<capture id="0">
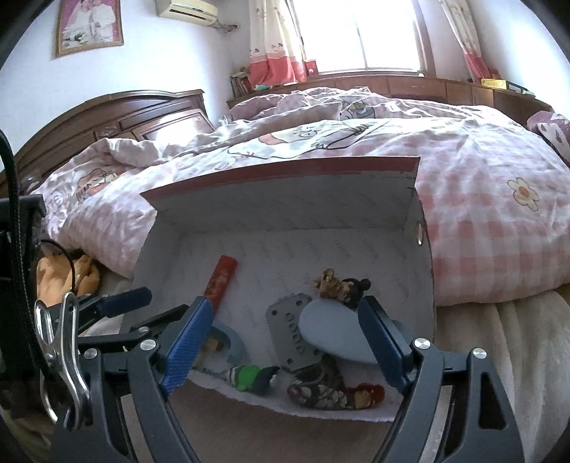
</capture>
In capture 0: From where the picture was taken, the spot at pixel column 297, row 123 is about 447 mm away.
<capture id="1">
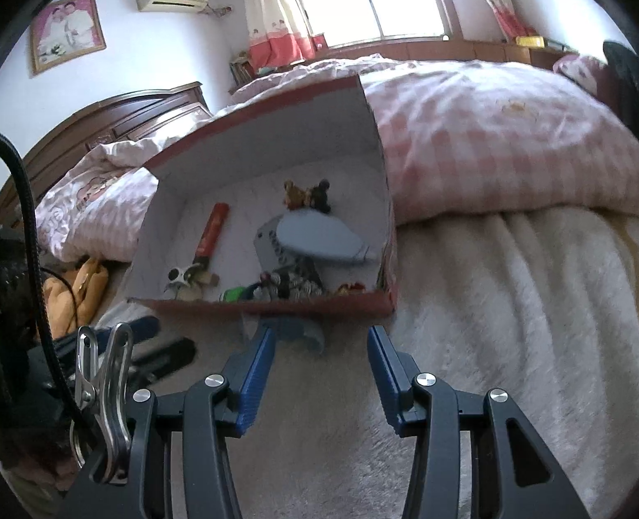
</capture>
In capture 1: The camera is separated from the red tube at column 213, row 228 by 256 mm.
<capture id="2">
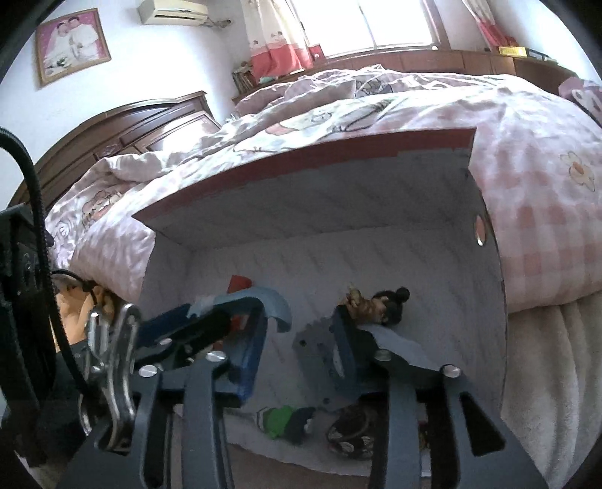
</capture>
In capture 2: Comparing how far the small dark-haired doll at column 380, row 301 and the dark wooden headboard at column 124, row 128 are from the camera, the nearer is the small dark-haired doll.
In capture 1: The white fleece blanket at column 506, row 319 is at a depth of 125 mm.
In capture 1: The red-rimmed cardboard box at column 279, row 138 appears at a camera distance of 228 mm.
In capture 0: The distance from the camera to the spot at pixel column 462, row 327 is 142 mm.
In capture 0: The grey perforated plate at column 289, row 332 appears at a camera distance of 170 mm.
